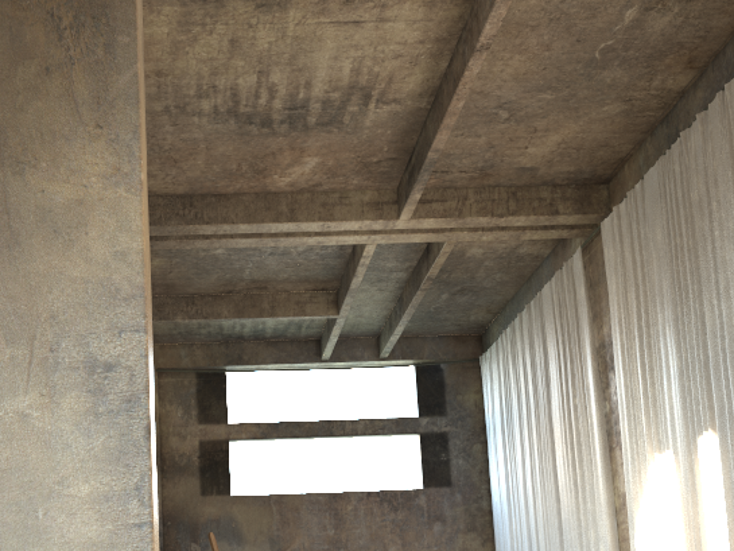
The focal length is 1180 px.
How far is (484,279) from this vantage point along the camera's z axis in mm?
25650

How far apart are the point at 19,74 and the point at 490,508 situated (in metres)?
24.9

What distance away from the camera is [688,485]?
17013mm

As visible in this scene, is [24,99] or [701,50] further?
[701,50]

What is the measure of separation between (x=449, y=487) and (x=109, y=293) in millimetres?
24665

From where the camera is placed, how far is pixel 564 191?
2103cm

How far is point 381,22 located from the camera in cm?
1554

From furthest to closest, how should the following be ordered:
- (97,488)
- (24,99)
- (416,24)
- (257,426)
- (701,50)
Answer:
1. (257,426)
2. (701,50)
3. (416,24)
4. (24,99)
5. (97,488)

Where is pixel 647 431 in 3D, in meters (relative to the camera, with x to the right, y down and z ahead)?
(4.31, 2.43, 18.67)

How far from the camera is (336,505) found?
92.5ft

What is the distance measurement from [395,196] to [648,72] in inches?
189

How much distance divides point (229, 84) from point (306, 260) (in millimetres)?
7399

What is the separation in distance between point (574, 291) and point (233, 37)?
933 cm

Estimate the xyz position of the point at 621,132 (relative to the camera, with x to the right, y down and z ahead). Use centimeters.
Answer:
(385, -210, 1926)

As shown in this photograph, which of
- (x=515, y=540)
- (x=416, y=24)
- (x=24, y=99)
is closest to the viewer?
(x=24, y=99)

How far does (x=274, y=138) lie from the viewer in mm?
18365

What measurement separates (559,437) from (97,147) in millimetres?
18973

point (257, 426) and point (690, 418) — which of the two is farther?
point (257, 426)

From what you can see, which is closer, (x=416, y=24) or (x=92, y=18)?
(x=92, y=18)

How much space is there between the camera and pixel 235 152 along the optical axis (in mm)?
18734

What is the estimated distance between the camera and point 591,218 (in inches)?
832

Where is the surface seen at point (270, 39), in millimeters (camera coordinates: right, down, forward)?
(-1255, -2938, 15678)

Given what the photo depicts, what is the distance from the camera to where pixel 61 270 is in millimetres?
4803
